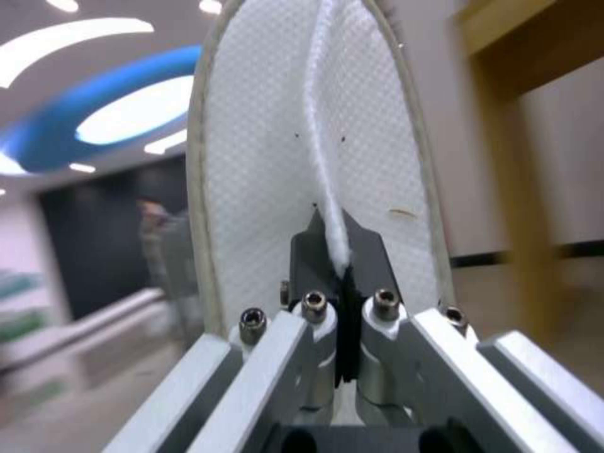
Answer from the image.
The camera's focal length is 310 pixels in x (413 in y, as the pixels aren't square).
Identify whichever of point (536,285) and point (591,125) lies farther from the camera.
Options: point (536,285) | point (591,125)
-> point (591,125)
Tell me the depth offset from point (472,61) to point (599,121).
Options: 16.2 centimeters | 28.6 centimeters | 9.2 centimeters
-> 28.6 centimeters
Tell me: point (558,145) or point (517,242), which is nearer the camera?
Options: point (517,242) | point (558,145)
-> point (517,242)
